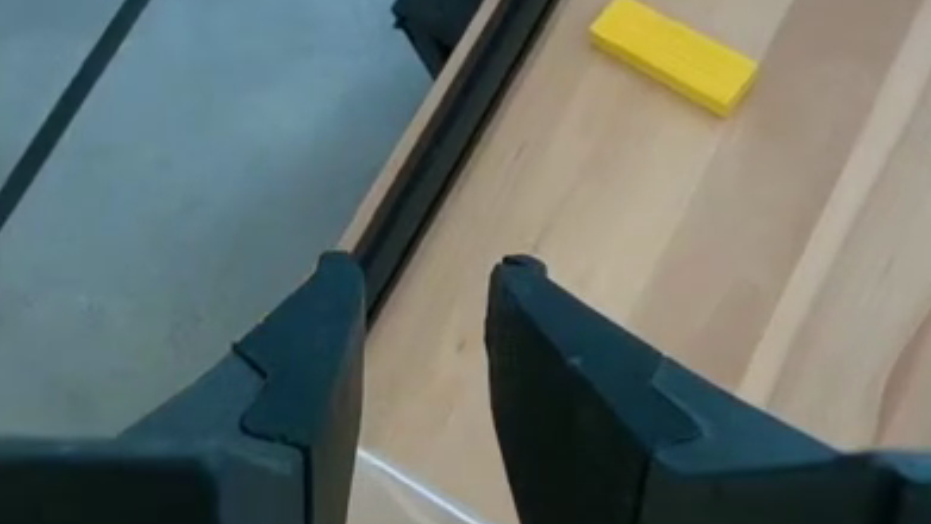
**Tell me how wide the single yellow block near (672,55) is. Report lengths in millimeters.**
roughly 30 mm

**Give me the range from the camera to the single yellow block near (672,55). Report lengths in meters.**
roughly 0.347 m

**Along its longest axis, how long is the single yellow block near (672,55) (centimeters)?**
roughly 7.5 cm

